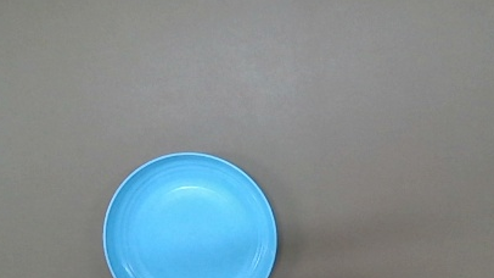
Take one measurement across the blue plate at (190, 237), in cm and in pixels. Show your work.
True size ≈ 19.7 cm
Opposite edges: (104, 237), (276, 237)
Size in pixels = 276 - 104 = 172 px
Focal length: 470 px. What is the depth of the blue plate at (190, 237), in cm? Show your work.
Distance from the camera = focal length × true size / size in pixels = 470 × 19.7 / 172 = 53.8 cm
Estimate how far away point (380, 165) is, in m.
0.547
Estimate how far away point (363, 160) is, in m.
0.547
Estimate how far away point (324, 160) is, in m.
0.547
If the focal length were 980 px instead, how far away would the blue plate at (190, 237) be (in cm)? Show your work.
Distance from the camera = focal length × true size / size in pixels = 980 × 19.7 / 172 = 112.2 cm
